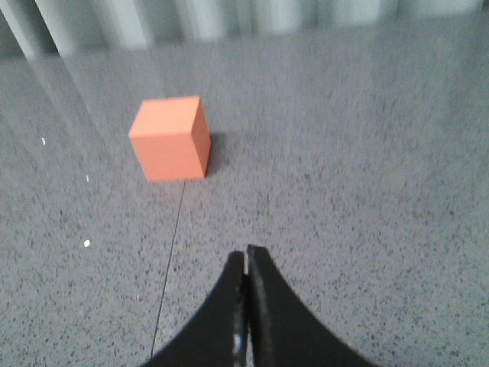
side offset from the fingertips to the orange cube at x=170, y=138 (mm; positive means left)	71
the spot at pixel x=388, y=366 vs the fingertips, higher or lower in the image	lower
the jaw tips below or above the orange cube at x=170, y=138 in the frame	below
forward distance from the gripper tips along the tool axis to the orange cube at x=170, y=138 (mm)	242
